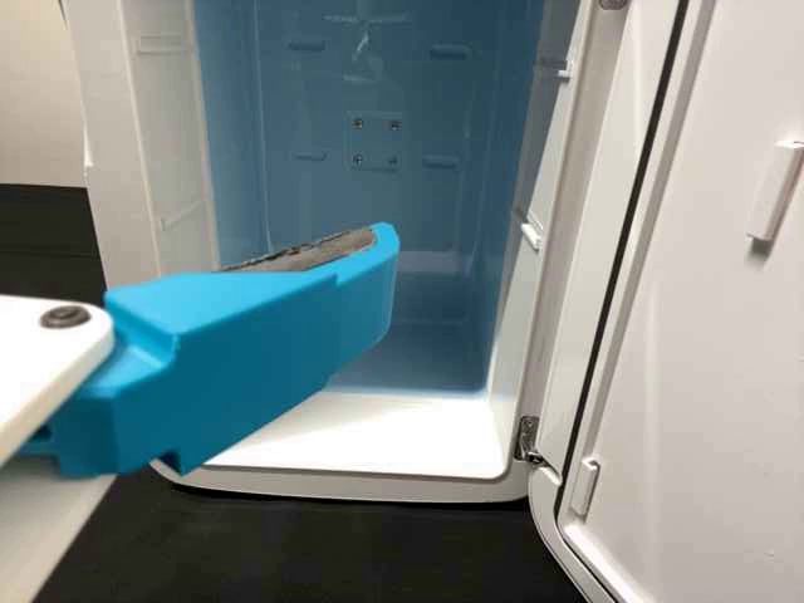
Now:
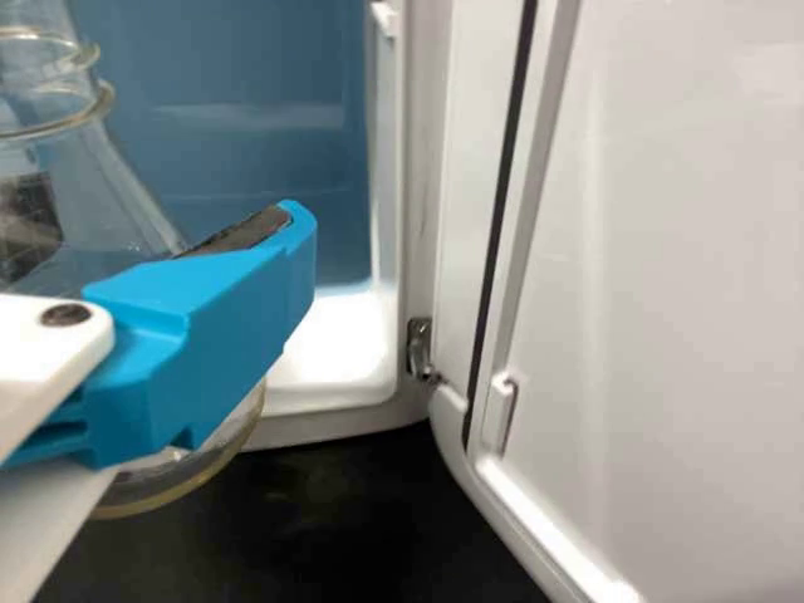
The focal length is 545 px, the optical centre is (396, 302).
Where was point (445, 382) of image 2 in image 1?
[545, 464]
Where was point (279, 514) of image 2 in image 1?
[414, 547]
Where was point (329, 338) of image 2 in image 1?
[453, 428]
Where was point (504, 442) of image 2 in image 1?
[586, 511]
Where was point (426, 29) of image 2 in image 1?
[558, 246]
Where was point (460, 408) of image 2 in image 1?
[555, 483]
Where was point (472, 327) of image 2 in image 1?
[571, 423]
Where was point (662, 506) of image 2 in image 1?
[692, 544]
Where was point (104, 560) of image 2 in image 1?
[296, 557]
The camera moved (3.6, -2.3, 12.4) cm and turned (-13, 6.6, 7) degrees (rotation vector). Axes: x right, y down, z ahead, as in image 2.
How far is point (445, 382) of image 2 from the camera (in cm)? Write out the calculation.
Same point in image 1: (545, 464)
Lens distortion: small
Without the rotation = (545, 464) rotated by (13, -6.6, -7) degrees = (485, 319)
Disparity in y = 319 - 382 = -63 px
Pixels from centre = 319 - 302 = 17 px
Depth = (focal length * move down - pixels from centre * move ahead) / disparity = (545 * (-2.3) - 17 * 12.4) / (-63) = (-1253.5 - 210.8) / (-63) = -1464.3 / (-63) = 23.2 cm
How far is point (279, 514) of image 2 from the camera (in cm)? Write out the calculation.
Same point in image 1: (414, 547)
Lens distortion: small
Without the rotation = (414, 547) rotated by (13, -6.6, -7) degrees = (372, 410)
Disparity in y = 410 - 514 = -104 px
Pixels from centre = 410 - 302 = 108 px
Depth = (focal length * move down - pixels from centre * move ahead) / disparity = (545 * (-2.3) - 108 * 12.4) / (-104) = (-1253.5 - 1339.2) / (-104) = -2592.7 / (-104) = 24.9 cm
